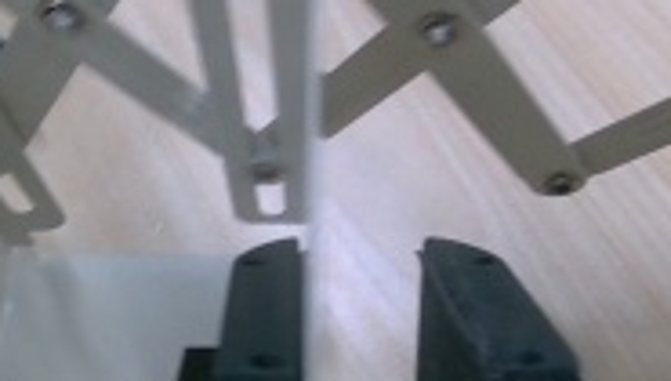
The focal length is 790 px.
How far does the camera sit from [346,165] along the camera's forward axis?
0.246 meters

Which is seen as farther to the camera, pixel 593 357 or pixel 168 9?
pixel 168 9

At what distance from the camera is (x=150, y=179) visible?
0.798ft

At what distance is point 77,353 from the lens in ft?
0.716

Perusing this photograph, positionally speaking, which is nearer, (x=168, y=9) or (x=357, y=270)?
(x=357, y=270)

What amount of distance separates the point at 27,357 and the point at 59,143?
70mm

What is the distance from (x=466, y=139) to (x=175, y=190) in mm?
91

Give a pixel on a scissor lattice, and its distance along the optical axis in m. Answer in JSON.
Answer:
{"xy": [647, 63], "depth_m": 0.266}

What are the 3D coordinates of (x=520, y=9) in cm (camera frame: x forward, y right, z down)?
(27.7, 6.2, -6.1)

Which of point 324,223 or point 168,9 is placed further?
point 168,9

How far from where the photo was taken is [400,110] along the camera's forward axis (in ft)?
0.840

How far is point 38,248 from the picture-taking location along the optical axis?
230 mm

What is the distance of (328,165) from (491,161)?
50 mm

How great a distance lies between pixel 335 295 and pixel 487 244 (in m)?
0.047

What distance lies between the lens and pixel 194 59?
0.264 m

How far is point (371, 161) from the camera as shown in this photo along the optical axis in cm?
24.7

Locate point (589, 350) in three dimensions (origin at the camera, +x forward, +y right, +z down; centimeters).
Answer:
(21.8, 7.0, 4.4)

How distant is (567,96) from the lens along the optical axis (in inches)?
10.22

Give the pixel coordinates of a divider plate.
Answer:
[317,96]
